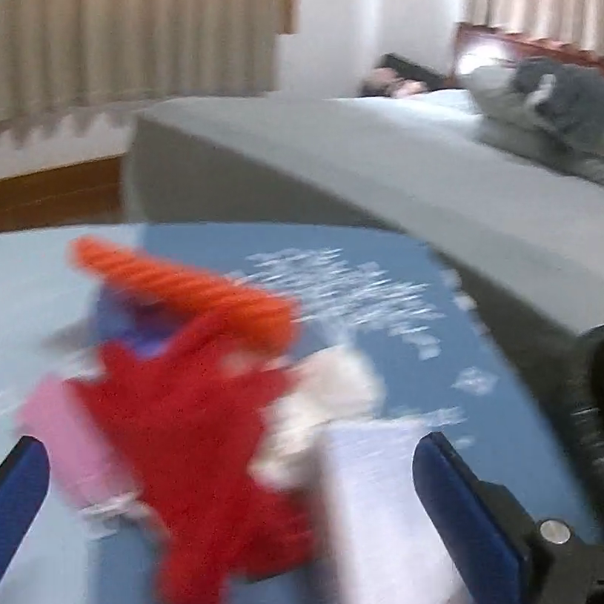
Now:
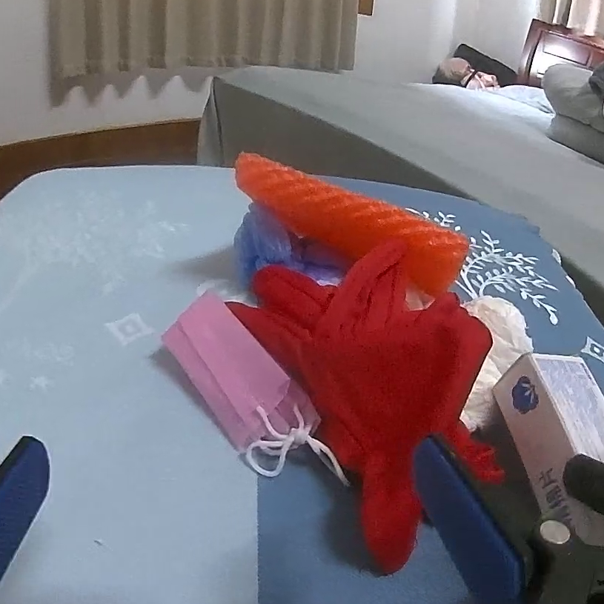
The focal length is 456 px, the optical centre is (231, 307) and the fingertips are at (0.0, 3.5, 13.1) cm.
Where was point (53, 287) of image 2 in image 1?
out of view
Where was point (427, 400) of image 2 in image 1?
[207, 478]
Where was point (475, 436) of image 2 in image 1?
[287, 500]
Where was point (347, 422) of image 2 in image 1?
[151, 492]
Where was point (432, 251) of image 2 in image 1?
[247, 320]
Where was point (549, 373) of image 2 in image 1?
[349, 446]
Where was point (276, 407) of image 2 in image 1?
[101, 477]
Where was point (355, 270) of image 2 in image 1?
[171, 345]
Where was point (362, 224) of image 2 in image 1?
[184, 297]
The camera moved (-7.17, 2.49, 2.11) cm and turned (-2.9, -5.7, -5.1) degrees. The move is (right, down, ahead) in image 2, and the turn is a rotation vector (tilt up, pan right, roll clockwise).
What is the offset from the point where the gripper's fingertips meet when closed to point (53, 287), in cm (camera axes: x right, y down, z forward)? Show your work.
Match in image 1: out of view, so can't triangulate
Estimated depth ≈ 30.3 cm
Right of the camera ≈ -12.5 cm
Down from the camera ≈ -1.4 cm
From the fingertips = (right, down, depth) - fingertips = (-12.5, -1.4, 30.3) - (0.0, 3.5, 13.1) = (-12.5, -4.9, 17.2) cm
Between the fingers? no
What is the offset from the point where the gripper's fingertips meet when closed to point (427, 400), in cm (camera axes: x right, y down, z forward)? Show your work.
Match in image 1: (207, 478)
Lens distortion: too large to triangulate
Estimated depth ≈ 16.2 cm
Right of the camera ≈ 7.6 cm
Down from the camera ≈ 3.6 cm
From the fingertips = (right, down, depth) - fingertips = (7.6, 3.6, 16.2) - (0.0, 3.5, 13.1) = (7.6, 0.1, 3.1) cm
Between the fingers? no
